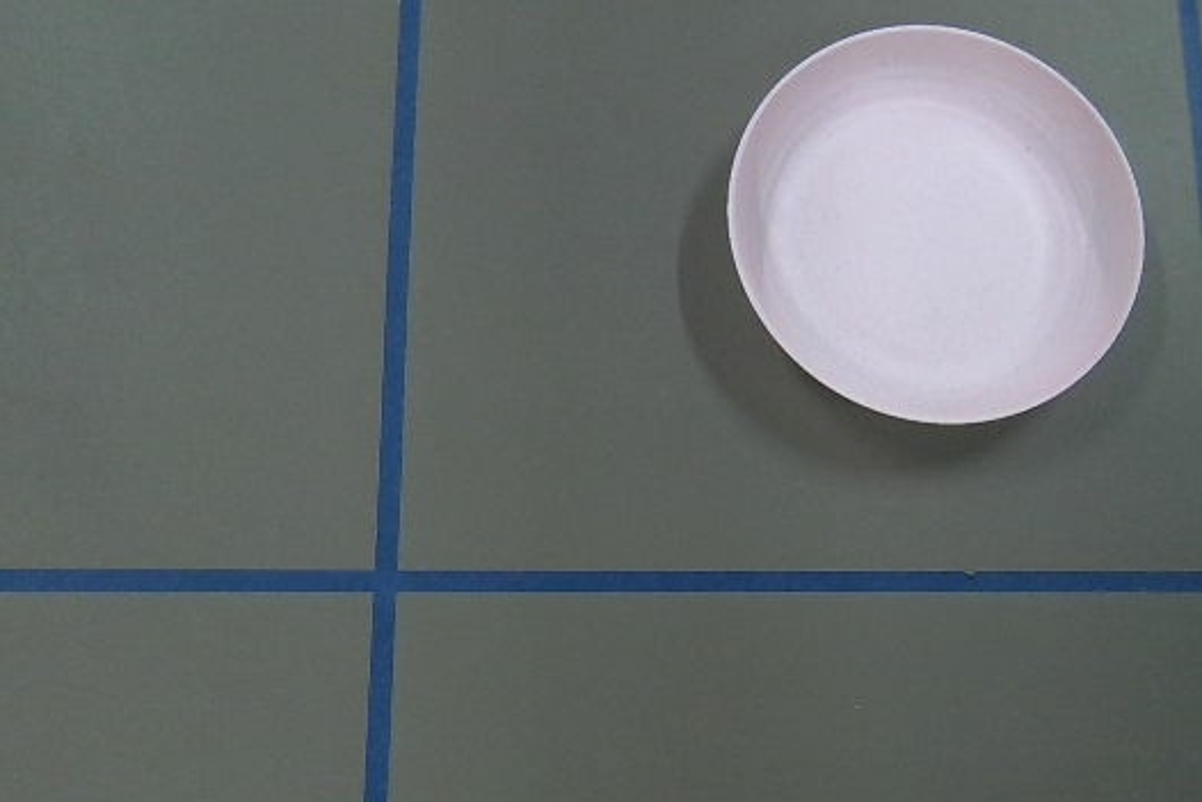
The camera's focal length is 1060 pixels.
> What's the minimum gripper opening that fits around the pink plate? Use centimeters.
19.8
